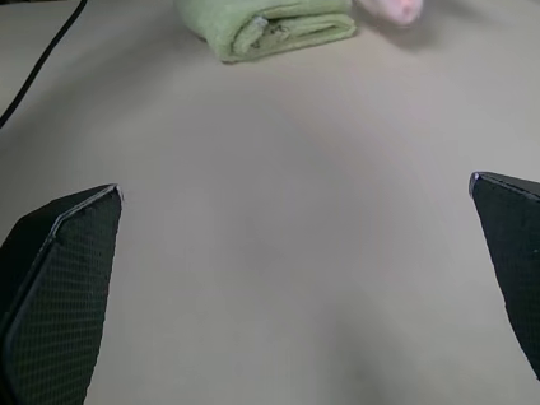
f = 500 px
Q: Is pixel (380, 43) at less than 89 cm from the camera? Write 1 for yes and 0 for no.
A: 1
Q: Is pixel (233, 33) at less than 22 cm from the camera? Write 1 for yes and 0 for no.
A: 0
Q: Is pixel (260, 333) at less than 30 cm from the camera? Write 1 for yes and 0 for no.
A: 1
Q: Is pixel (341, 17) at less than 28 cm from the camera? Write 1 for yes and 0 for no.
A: 0
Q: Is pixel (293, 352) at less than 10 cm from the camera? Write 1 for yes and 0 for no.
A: 0
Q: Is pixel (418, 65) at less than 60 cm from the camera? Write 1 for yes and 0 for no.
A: 1
